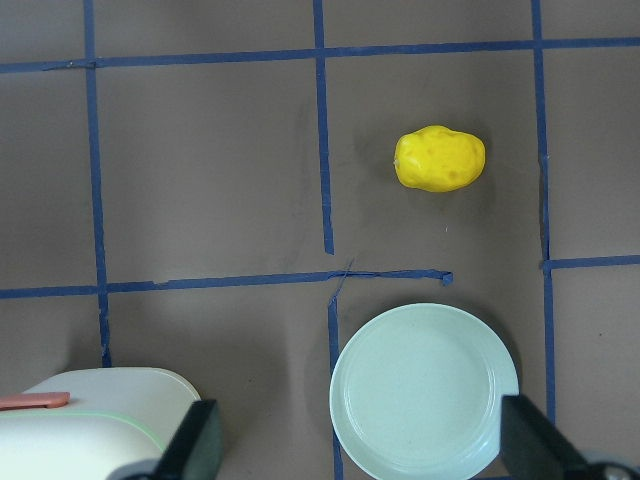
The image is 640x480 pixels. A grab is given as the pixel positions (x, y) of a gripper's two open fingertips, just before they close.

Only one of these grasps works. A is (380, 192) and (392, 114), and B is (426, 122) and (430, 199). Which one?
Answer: B

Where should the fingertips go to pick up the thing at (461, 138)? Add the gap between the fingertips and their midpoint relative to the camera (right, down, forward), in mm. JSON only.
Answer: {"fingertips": [[435, 202], [438, 118]], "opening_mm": 85, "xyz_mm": [113, -78, 471]}

